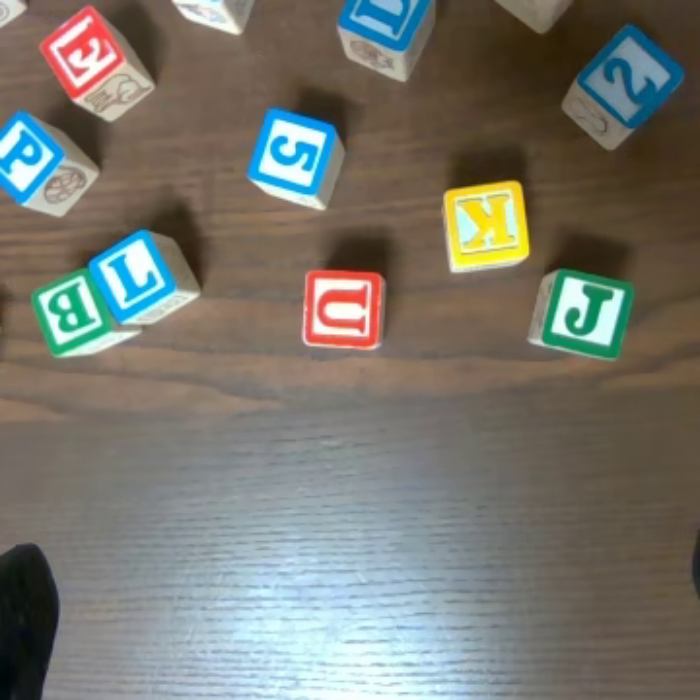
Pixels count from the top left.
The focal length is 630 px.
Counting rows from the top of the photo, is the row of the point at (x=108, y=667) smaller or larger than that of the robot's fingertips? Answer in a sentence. The row number is larger for the point at (x=108, y=667).
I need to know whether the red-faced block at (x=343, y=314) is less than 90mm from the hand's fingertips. No.
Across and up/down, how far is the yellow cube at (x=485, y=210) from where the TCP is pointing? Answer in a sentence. I'd say 50mm right and 18mm up.
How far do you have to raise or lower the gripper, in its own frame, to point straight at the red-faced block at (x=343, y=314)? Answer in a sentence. Move the gripper 22mm down.
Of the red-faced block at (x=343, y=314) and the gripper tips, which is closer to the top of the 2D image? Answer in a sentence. The red-faced block at (x=343, y=314) is closer to the top edge than the gripper tips.
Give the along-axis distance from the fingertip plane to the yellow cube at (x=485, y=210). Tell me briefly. 172mm.
